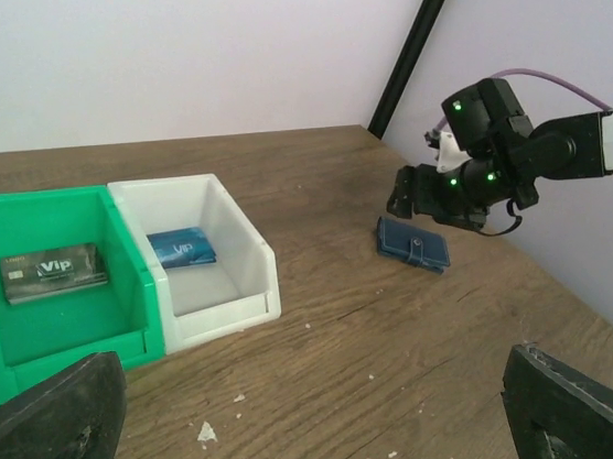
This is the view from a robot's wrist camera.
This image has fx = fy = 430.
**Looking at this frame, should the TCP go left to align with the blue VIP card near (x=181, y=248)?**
Yes.

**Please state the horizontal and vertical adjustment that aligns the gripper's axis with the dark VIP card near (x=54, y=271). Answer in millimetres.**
Left by 252 millimetres, then down by 150 millimetres.

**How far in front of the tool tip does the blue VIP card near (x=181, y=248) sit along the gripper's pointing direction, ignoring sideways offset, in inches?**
Around 14.4 inches.

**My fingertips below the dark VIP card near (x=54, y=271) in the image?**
Yes.

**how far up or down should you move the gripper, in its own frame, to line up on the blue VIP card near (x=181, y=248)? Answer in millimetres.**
Down by 168 millimetres.

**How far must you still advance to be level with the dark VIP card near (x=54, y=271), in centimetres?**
Around 28.6 centimetres.

